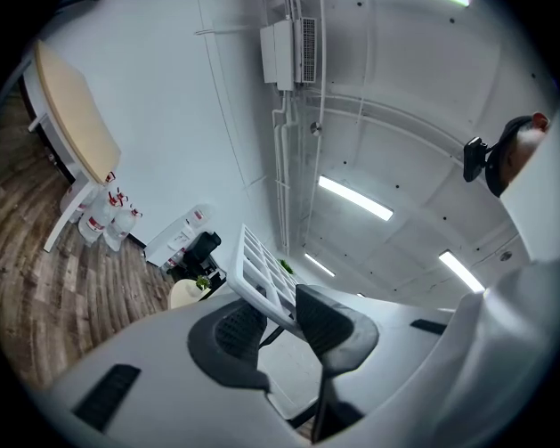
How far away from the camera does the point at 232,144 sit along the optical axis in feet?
6.241

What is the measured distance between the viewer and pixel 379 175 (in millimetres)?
2025

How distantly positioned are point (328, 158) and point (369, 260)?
3.219 m

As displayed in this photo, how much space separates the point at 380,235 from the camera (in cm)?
284.4

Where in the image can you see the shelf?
(263, 271)

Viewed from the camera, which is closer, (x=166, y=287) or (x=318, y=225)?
(x=166, y=287)

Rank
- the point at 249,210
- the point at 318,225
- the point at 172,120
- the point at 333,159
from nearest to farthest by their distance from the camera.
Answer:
the point at 172,120 → the point at 333,159 → the point at 249,210 → the point at 318,225

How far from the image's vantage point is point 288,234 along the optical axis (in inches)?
168.92

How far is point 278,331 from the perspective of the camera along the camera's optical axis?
1.963ft

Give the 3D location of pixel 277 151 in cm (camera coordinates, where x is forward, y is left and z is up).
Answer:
(215.8, 4.5, 124.9)

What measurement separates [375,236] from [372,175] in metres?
1.634

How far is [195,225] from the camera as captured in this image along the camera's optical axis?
1987 mm

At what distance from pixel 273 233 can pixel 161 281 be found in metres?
3.524

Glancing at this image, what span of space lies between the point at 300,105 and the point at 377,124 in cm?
120.6

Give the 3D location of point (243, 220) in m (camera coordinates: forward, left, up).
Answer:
(3.129, 0.866, 0.084)

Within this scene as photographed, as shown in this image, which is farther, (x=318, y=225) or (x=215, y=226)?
(x=318, y=225)

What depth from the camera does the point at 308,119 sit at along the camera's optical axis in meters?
1.988

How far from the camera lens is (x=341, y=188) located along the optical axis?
186.0 centimetres
